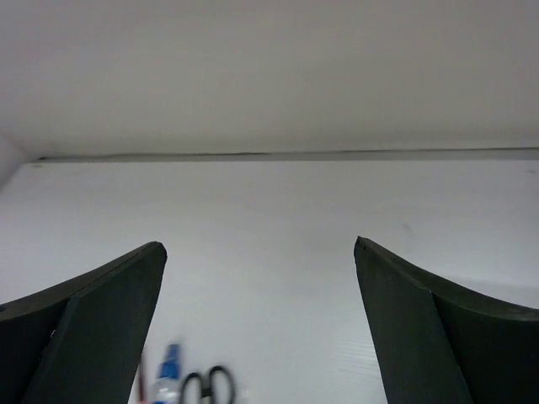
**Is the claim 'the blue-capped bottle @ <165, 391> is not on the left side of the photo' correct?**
No.

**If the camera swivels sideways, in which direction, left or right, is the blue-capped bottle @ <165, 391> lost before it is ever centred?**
Right.

